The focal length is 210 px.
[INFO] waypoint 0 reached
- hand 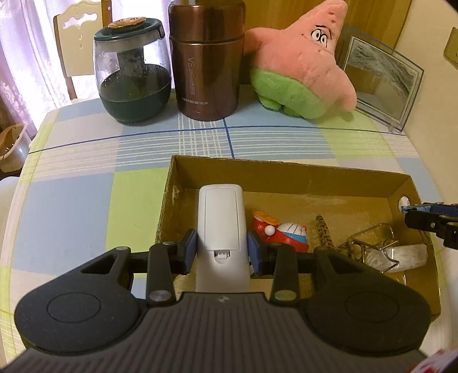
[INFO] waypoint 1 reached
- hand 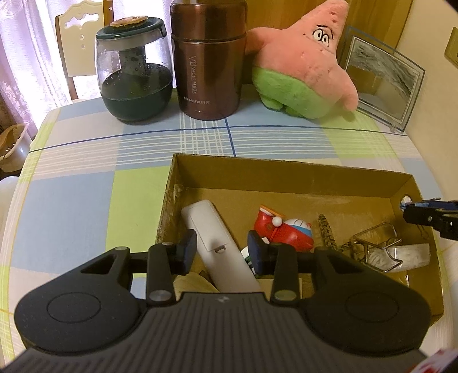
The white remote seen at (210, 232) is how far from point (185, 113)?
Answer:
Around 0.219 meters.
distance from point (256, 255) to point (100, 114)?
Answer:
Around 0.376 meters.
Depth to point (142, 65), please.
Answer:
Around 0.263 meters.
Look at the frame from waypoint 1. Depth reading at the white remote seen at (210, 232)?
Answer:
Around 0.214 meters.
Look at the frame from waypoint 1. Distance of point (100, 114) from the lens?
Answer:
Around 0.338 meters.
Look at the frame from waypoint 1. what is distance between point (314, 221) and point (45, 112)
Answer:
Around 1.705 meters.
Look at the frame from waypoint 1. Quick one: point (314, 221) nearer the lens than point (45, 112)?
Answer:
Yes.
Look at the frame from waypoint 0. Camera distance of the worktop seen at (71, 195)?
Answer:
Around 0.247 meters.
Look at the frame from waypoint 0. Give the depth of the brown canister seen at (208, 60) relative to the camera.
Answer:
Around 0.262 meters.
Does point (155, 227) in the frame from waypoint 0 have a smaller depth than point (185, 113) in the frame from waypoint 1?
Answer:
Yes.
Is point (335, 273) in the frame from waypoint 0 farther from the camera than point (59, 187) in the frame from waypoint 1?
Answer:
No.
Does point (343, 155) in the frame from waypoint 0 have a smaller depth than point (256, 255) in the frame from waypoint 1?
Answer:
No.
